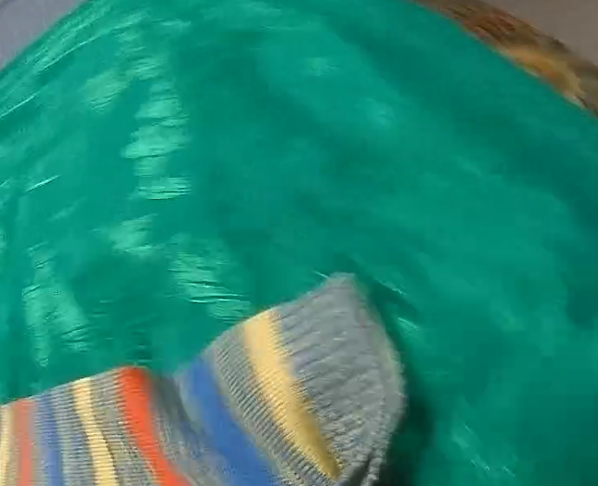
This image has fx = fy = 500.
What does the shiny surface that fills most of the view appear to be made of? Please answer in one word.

Fabric

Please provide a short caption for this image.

Striped knitwear on green cloth

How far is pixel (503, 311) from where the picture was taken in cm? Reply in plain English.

12.2 cm or so.

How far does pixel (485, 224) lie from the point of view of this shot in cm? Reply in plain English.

I'd estimate 14.7 cm.

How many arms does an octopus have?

An octopus has eight arms.

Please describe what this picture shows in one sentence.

A knitted item with grey, blue, yellow and red stripes lies on a shiny green cloth.

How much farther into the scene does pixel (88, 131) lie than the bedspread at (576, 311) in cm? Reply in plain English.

About 18.2 cm further away.

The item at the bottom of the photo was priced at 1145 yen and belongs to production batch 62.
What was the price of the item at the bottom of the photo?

The item was priced at 1145 yen.

